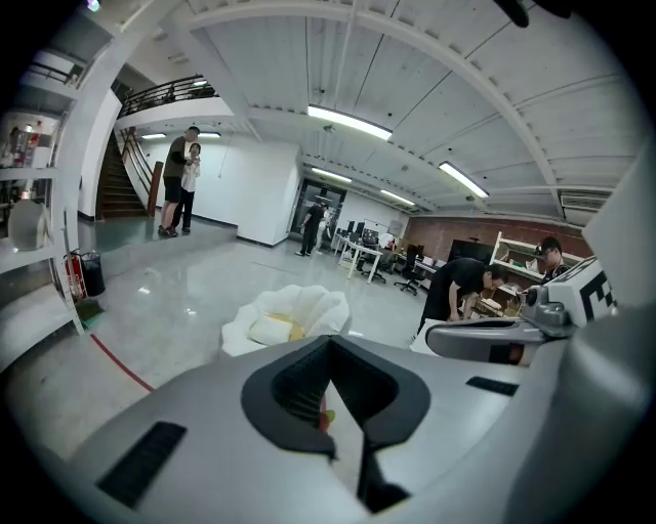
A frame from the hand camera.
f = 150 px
Operator: Depth reading at the point at x=406, y=135, in m?
Robot: 2.08
Operator: Which has the larger distance to the camera, the point at x=432, y=163 or the point at x=393, y=170?
Robot: point at x=393, y=170
Operator: depth of the point at x=374, y=147
Use m.
Robot: 2.65
Operator: Which is the closer of the two, the point at x=221, y=325 or the point at x=298, y=256?
Robot: point at x=221, y=325
Operator: the depth at the point at x=236, y=201, in m?
Robot: 3.61
